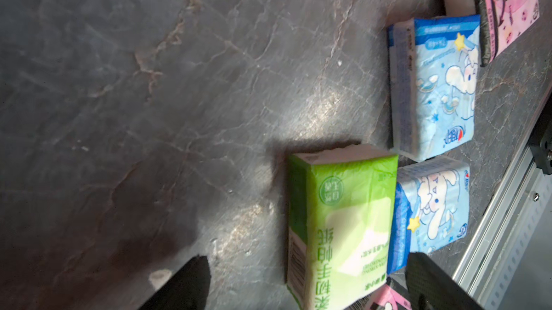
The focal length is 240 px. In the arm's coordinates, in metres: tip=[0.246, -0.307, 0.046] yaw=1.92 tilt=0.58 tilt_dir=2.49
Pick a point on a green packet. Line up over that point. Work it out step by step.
Green packet: pixel (342, 233)
Spot straight below the gripper: (275, 222)
Error right in the image ≈ 0.022 m
Error up in the image ≈ 0.003 m
Image right, in the arm's axes = (cos(yaw), sin(yaw)) = (cos(1.92), sin(1.92)) = (-0.342, 0.940)
Image up, in the arm's axes = (-sin(yaw), cos(yaw)) = (-0.940, -0.342)
Move = error right × image right + error up × image up = 0.022 × (-0.342, 0.940) + 0.003 × (-0.940, -0.342) = (-0.010, 0.020) m
Target = tip + move = (0.246, -0.307) + (-0.010, 0.020) = (0.236, -0.287) m
Distance to move = √((-0.010)² + 0.020²) = 0.022 m
Lined up to begin with (within 0.02 m)? 0.022 ≥ 0.02, so no
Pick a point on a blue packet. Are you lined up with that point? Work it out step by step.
Blue packet: pixel (430, 210)
Spot straight below the gripper: (275, 222)
Error right in the image ≈ 0.088 m
Error up in the image ≈ -0.003 m
Image right, in the arm's axes = (cos(yaw), sin(yaw)) = (cos(1.92), sin(1.92)) = (-0.342, 0.940)
Image up, in the arm's axes = (-sin(yaw), cos(yaw)) = (-0.940, -0.342)
Move = error right × image right + error up × image up = 0.088 × (-0.342, 0.940) + (-0.003) × (-0.940, -0.342) = (-0.027, 0.084) m
Target = tip + move = (0.246, -0.307) + (-0.027, 0.084) = (0.219, -0.223) m
Distance to move = √((-0.027)² + 0.084²) = 0.088 m
Lined up (within 0.02 m)? 0.088 ≥ 0.02, so no
